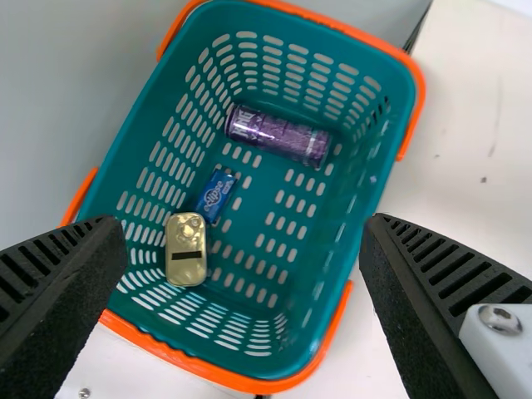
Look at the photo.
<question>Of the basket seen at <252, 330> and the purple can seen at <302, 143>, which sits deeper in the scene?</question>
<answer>The farther one is the purple can.</answer>
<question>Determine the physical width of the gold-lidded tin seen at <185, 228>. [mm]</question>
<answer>About 55 mm, judging by the image.</answer>
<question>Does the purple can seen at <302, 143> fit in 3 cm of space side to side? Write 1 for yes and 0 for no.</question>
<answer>0</answer>
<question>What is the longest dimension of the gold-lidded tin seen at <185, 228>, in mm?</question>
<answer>It's about 98 mm long.</answer>
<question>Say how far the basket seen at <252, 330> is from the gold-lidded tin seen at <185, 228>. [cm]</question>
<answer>Looks like 16.1 cm.</answer>
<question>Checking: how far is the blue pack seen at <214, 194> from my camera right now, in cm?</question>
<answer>Its depth is about 48.6 cm.</answer>
